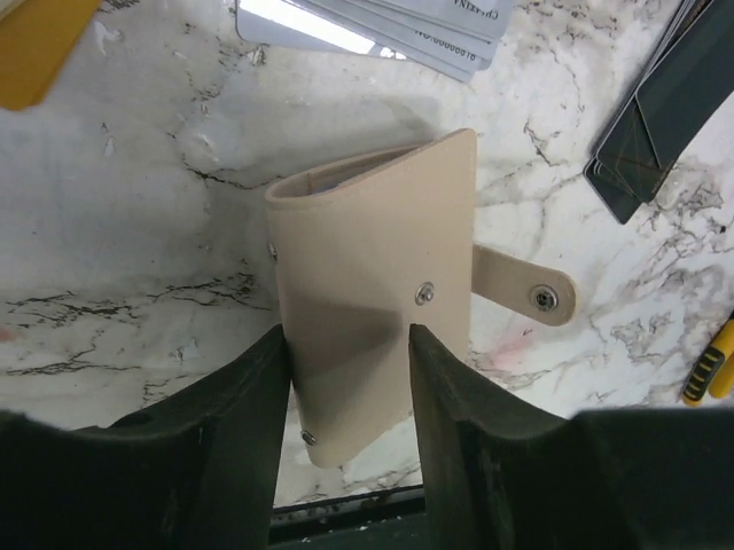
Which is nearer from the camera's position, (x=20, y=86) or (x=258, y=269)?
(x=20, y=86)

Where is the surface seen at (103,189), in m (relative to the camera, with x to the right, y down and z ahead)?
(-0.070, -0.023, 0.118)

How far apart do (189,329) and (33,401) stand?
0.162 feet

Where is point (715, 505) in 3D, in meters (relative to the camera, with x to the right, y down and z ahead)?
(0.023, 0.015, 0.030)

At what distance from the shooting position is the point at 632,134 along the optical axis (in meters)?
0.197

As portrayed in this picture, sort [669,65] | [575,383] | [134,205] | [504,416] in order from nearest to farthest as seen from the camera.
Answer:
[504,416]
[134,205]
[669,65]
[575,383]

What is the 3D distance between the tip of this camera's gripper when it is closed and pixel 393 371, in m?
0.020

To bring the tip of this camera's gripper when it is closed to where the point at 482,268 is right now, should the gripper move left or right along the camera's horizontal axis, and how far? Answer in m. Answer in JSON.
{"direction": "right", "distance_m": 0.051}

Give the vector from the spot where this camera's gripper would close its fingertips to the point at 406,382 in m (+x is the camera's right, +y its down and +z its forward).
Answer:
(0.019, 0.018, 0.013)

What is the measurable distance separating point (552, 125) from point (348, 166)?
0.307 ft

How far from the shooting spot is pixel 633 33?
177 millimetres

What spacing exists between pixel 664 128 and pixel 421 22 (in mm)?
139

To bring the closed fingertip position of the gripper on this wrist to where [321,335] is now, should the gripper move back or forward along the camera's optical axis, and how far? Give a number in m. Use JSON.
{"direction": "back", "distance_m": 0.021}

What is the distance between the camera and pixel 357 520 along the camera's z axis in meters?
0.256

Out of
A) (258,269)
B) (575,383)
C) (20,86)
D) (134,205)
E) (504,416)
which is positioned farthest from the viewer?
(575,383)

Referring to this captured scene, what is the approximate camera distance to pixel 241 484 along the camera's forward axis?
90 mm

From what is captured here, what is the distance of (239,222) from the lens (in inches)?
5.49

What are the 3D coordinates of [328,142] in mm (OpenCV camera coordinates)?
(-13, -42, 141)

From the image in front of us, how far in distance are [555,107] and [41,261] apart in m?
0.182

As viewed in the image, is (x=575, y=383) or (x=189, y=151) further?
(x=575, y=383)

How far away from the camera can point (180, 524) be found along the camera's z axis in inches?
2.53

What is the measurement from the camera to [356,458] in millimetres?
222

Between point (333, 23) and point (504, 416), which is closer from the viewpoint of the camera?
point (504, 416)

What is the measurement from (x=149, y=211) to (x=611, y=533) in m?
0.128

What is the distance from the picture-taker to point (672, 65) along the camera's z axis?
0.615 ft

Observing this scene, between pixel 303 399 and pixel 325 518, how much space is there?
0.146m

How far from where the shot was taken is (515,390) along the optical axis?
0.859ft
